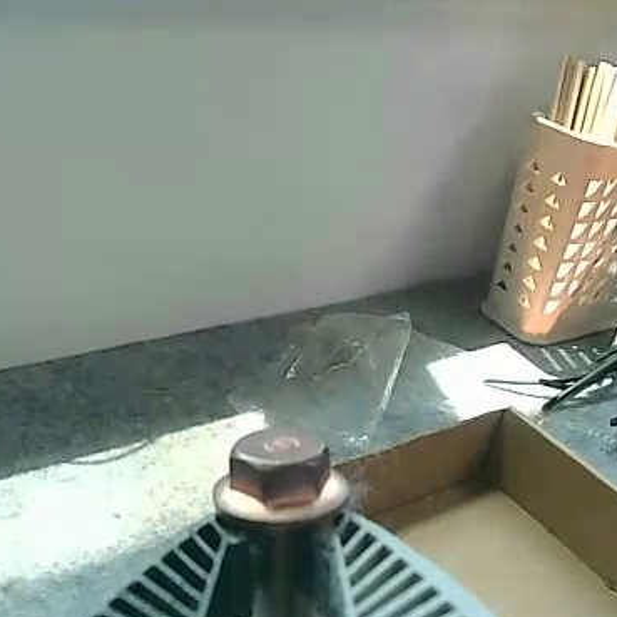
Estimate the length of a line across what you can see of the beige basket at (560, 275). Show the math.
Real size ≈ 15.4 cm
Edge pixels: (551, 343), (595, 143)
Size in the image = sqrt((595 - 551)^2 + (343 - 143)^2) = 205 px
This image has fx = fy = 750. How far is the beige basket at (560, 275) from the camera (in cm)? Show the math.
Distance from the camera = focal length * real size / size in the image = 750 * 15.4 / 205 = 56.3 cm
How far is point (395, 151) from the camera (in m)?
0.557
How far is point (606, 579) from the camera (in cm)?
38.8
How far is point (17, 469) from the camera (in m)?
0.411
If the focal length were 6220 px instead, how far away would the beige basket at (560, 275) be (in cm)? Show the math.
Distance from the camera = focal length * real size / size in the image = 6220 * 15.4 / 205 = 467.3 cm
